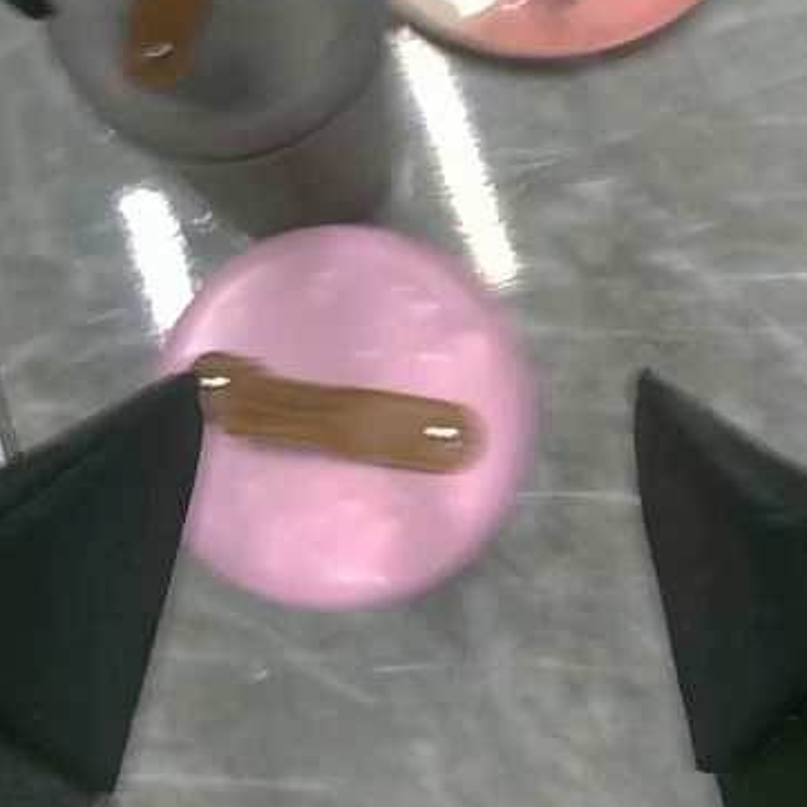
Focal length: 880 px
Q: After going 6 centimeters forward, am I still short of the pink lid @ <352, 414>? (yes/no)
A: No.
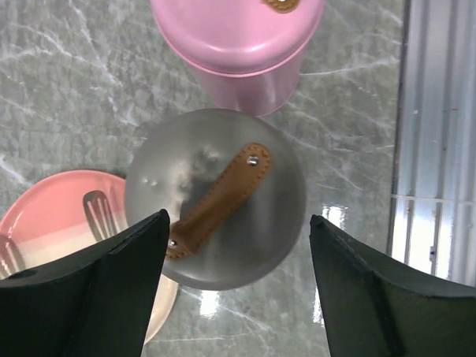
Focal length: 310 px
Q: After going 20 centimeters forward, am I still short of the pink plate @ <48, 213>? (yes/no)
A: No.
